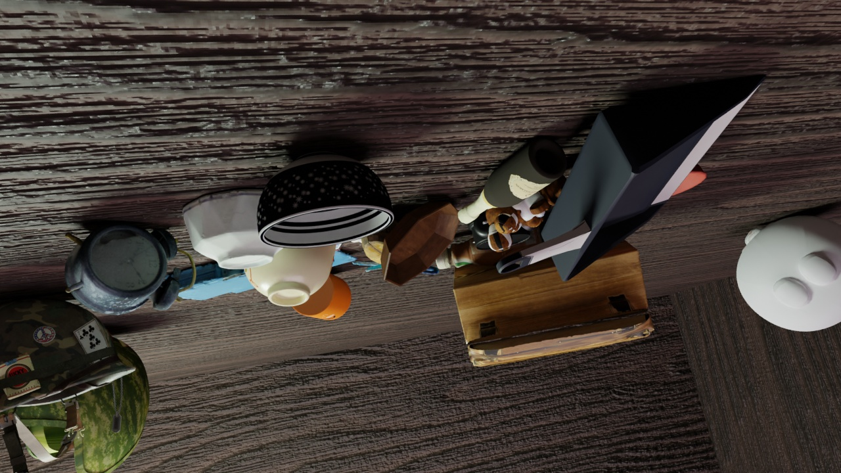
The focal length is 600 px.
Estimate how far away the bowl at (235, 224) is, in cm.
62.8
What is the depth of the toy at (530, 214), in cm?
72.2
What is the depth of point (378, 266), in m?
0.921
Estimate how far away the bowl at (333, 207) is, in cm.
54.3
